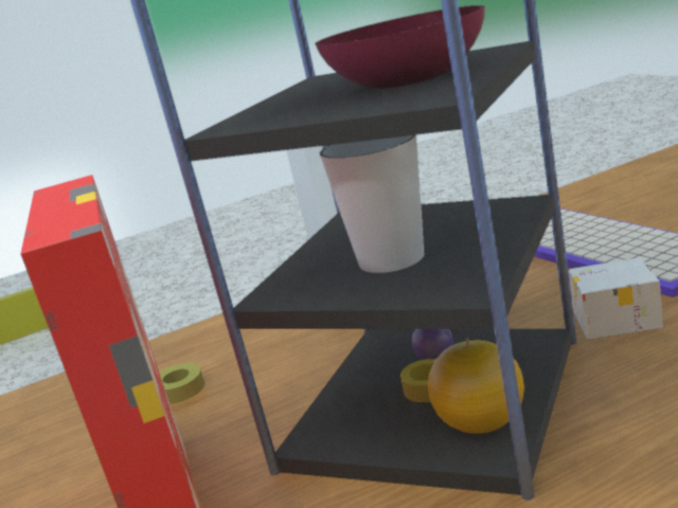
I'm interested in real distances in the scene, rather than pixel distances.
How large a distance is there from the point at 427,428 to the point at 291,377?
224 mm

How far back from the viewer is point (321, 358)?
91.2 cm

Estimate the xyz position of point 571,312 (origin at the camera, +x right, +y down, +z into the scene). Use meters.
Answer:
(0.241, 0.061, 0.806)

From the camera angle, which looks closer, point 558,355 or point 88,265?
point 88,265

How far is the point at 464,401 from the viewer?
64.4 centimetres

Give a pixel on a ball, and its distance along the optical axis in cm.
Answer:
[431,342], 78.9 cm

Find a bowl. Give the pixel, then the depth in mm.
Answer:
[398, 50], 586 mm

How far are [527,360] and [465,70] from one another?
1.225 ft

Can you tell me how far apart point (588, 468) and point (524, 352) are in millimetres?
175

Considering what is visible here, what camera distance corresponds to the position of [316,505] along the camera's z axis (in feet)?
2.176

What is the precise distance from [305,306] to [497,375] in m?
0.169

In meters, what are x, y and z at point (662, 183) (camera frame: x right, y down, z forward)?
(0.503, -0.110, 1.210)

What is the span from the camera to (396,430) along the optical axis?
0.712 metres

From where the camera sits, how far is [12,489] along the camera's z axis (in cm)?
79.0

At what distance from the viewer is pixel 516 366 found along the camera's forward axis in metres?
0.665

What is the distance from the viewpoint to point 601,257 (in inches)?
37.94

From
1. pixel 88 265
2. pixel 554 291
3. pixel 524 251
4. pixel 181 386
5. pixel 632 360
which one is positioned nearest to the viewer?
pixel 88 265

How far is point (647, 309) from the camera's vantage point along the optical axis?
0.803m

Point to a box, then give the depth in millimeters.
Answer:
(616, 298), 802 millimeters

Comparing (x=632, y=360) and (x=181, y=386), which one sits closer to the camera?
(x=632, y=360)
